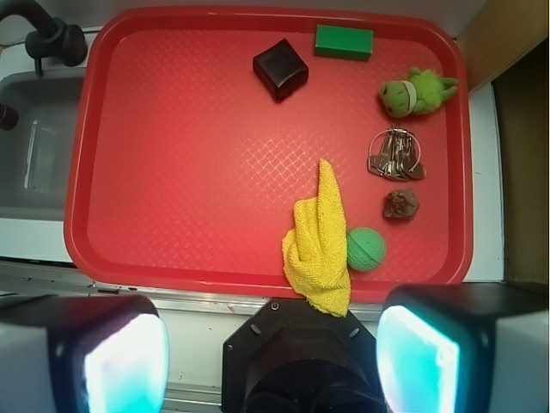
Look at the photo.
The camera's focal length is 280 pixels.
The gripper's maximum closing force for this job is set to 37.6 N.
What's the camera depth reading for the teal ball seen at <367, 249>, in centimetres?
27.9 cm
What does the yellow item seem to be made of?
It looks like a soft, textured woven or knitted fabric.
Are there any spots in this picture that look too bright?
Yes, the glowing areas near the two bottom corners are overexposed to white and cyan.
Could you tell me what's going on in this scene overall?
A wrist or gripper camera looks down at a tray holding a handful of assorted objects, such as blocks, a fuzzy toy, a cloth and a ring of metal pieces. Part of a sink with a dark tap shows on the left, and two glowing gripper parts reach in from the bottom.
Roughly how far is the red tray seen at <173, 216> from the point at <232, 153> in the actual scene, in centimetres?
9.7 cm
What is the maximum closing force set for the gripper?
37.6 N
